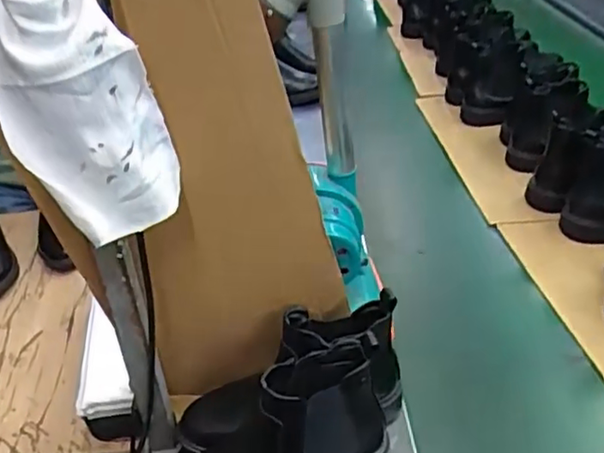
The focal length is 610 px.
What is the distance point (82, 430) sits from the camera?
79.0cm

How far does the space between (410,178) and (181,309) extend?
17.51 inches

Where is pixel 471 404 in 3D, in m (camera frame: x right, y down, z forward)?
(0.228, 0.242, 0.856)

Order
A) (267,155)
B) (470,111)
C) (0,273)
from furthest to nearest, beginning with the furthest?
(470,111) > (0,273) > (267,155)

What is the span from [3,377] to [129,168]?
1.987ft

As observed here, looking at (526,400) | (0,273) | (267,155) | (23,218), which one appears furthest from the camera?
(23,218)

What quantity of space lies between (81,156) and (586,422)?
66.2 centimetres

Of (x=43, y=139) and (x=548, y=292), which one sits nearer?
(x=43, y=139)

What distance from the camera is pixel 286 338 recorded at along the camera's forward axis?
0.618 m

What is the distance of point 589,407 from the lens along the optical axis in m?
0.779

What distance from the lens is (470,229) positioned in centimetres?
105.3

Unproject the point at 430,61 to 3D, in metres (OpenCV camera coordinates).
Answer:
(0.387, -0.503, 1.881)

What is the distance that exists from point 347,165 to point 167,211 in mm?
315

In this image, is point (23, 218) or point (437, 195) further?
point (23, 218)

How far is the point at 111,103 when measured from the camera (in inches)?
17.45

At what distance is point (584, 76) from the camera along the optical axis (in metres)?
1.173

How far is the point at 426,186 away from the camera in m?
0.990

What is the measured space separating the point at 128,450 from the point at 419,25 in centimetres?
154.4

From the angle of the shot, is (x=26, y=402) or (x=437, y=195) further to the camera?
(x=437, y=195)

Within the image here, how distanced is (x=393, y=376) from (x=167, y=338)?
255 millimetres

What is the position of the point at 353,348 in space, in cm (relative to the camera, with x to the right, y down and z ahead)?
(5.0, 12.1, 60.8)

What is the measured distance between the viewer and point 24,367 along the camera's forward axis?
0.907 meters

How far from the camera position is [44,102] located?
429mm
